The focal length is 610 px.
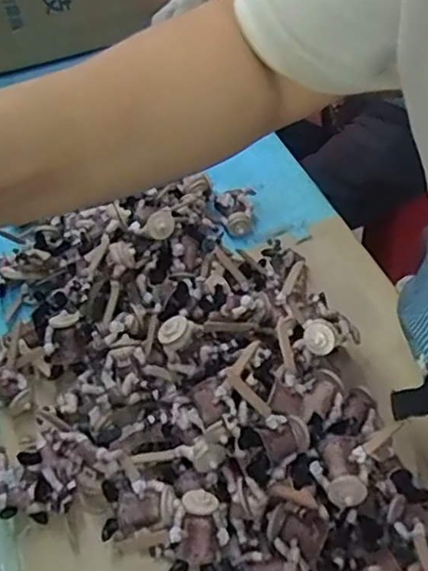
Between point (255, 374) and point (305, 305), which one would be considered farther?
point (305, 305)

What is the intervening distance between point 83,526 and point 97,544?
0.019 meters

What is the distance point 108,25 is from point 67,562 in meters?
0.759

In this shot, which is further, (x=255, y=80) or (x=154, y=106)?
(x=255, y=80)

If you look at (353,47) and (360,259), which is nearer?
(353,47)

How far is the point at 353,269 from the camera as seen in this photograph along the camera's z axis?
0.668 m

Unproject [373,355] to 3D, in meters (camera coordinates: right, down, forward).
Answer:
(0.153, 0.063, 0.602)

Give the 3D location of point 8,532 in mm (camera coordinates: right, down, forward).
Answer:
(-167, 195, 545)

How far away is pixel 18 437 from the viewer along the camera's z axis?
1.904 feet

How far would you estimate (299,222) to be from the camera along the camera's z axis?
0.709m

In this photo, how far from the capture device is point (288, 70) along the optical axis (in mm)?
304

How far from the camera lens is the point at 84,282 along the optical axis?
58.6 centimetres

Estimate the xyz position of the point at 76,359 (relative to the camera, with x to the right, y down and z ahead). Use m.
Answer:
(-0.131, 0.067, 0.610)

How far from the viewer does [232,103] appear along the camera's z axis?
314mm

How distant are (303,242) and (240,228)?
73mm

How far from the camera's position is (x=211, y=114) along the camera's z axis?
307 mm

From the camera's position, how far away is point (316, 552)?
452 mm

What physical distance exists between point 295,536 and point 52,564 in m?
0.197

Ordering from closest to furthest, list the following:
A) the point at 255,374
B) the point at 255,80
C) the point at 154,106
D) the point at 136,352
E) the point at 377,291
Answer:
the point at 154,106
the point at 255,80
the point at 255,374
the point at 136,352
the point at 377,291

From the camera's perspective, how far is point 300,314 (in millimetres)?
610

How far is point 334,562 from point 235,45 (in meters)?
0.352

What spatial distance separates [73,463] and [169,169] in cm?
31.2

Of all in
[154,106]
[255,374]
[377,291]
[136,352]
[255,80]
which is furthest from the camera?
[377,291]
